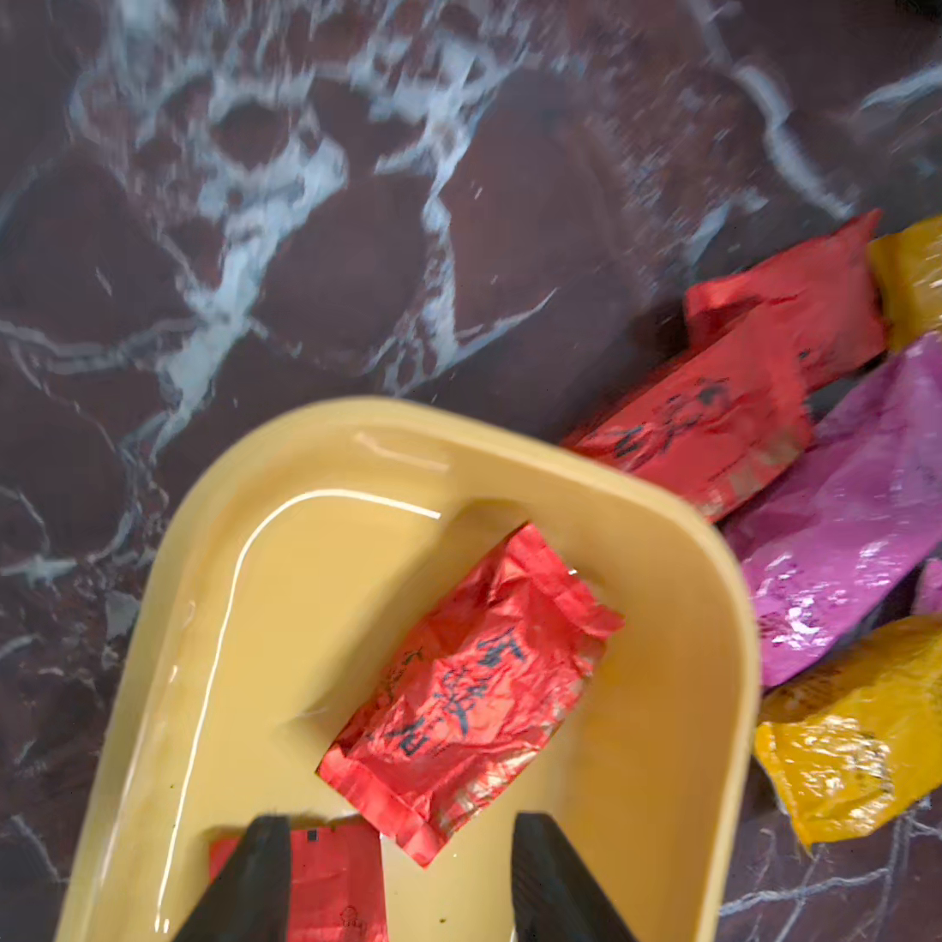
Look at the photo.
From the wrist camera's point of view, how high or low is the red tea bag near (341, 934) relative to the gripper's aim? Tell me briefly.
9.7 cm down relative to the gripper axis.
How far is the red tea bag near (341, 934) in front of your fingers, counting only the direction they point? Tell me briefly.
3.9 cm along the approach axis.
Looking at the image, how far left or right of the fingertips is the red tea bag near (341, 934)? Answer in a sentence.
That's 1.7 cm left.
